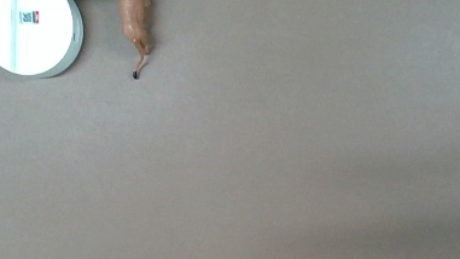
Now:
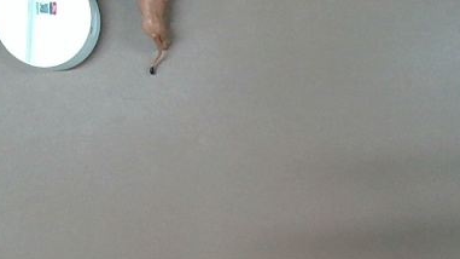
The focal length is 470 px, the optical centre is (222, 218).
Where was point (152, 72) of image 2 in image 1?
[135, 76]
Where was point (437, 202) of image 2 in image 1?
[421, 196]
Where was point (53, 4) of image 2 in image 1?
[36, 13]
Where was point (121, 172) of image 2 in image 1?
[108, 176]
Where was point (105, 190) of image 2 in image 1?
[93, 194]
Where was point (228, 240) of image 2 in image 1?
[216, 240]
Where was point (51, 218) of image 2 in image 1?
[41, 223]
